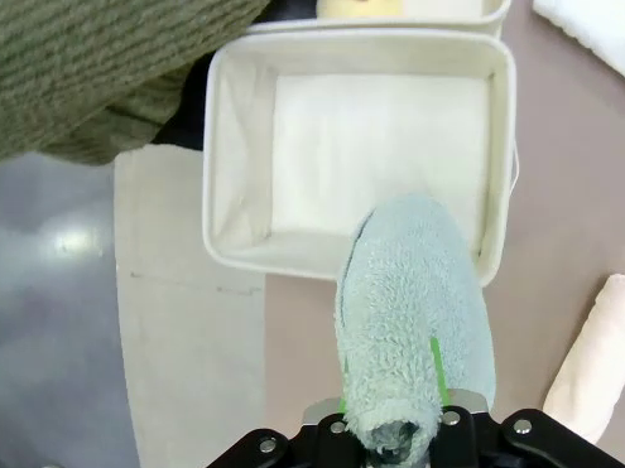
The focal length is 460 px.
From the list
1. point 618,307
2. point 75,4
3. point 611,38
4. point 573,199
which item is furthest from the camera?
point 573,199

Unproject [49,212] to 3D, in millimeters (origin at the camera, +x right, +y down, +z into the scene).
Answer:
(-1233, -104, 1902)

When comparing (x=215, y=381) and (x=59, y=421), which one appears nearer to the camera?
(x=215, y=381)

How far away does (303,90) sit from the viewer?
0.533m

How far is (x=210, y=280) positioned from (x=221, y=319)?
0.152 m

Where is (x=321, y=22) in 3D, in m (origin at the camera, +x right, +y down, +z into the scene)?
(0.006, -0.189, 0.377)

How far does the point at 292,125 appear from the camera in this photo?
0.542 m

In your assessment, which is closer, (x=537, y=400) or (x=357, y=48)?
(x=357, y=48)

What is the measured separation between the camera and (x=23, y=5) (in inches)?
10.42

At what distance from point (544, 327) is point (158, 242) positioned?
1501mm

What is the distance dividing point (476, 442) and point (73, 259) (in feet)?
6.931

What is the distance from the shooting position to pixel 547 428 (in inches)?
3.62

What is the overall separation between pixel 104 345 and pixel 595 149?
202.0 cm

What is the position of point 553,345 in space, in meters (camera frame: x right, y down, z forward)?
(0.289, 0.134, 0.486)

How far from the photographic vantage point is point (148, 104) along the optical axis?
1.652 ft

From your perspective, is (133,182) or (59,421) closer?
(133,182)

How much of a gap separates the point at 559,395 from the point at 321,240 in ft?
1.077

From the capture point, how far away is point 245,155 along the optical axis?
0.491 m

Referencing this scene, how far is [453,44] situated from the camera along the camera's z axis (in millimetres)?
363

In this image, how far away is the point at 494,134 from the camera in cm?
45.2

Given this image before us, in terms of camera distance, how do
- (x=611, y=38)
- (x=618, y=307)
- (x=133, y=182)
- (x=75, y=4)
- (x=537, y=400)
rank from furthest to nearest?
(x=133, y=182) > (x=537, y=400) > (x=618, y=307) > (x=611, y=38) > (x=75, y=4)

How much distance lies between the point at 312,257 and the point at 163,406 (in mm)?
1690

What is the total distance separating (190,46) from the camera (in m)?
0.358
